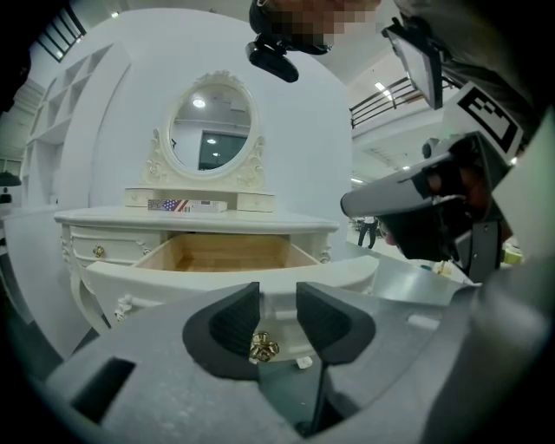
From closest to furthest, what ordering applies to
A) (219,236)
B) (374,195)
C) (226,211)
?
(374,195)
(219,236)
(226,211)

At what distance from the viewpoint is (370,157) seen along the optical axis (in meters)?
3.38

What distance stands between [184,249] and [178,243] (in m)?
0.04

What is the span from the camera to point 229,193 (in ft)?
1.81

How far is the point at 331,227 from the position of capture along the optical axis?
14.75 inches

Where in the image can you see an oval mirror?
[211,130]

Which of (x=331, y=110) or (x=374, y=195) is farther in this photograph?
(x=331, y=110)

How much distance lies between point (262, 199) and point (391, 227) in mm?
526

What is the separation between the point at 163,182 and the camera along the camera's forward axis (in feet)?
1.73

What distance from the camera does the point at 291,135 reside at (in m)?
0.75

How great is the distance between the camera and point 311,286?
0.10m

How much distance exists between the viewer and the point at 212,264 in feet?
1.14

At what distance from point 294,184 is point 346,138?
0.67 m

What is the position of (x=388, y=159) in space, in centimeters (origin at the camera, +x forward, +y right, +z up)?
(343.8, 381.3, 208.9)

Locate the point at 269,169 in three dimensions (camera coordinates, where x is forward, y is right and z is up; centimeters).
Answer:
(73.3, -4.9, 30.0)

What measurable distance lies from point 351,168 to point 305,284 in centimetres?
115.2

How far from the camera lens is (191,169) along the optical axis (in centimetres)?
57.0

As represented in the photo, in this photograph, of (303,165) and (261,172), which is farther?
(303,165)
